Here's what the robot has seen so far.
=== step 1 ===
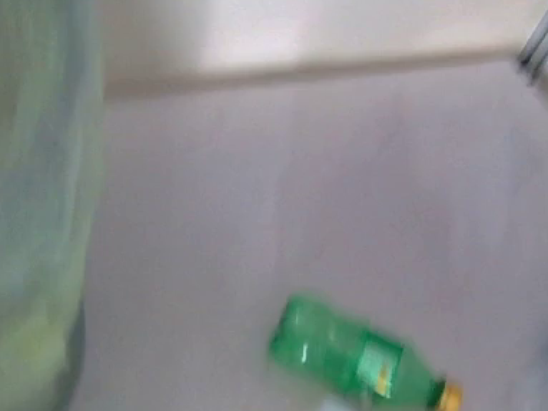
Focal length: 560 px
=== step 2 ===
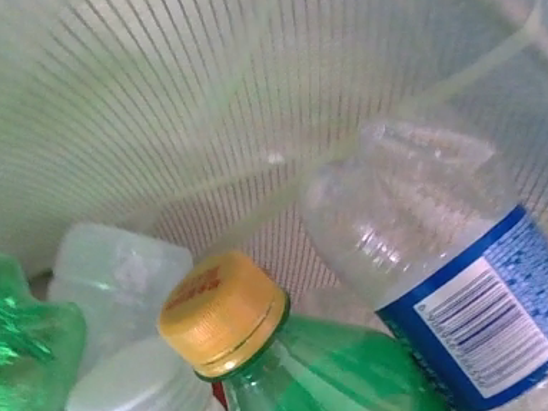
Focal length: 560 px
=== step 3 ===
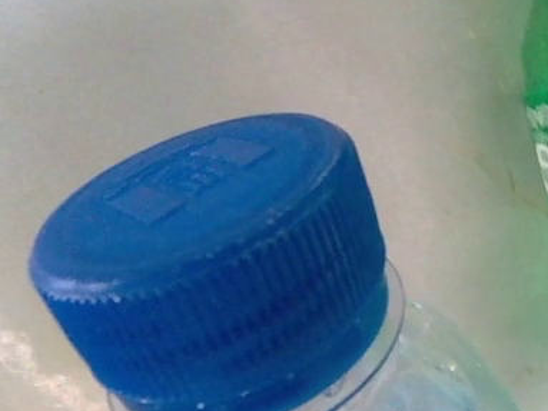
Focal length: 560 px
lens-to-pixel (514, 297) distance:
12.6 centimeters
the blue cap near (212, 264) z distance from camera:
6.2 centimeters
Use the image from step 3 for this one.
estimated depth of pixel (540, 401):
13.8 centimeters
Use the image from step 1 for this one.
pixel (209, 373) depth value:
44.9 centimeters
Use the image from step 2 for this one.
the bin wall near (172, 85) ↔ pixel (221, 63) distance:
1.5 centimeters
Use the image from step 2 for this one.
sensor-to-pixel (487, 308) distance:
15.1 centimeters
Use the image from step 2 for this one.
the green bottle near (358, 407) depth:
14.6 centimeters
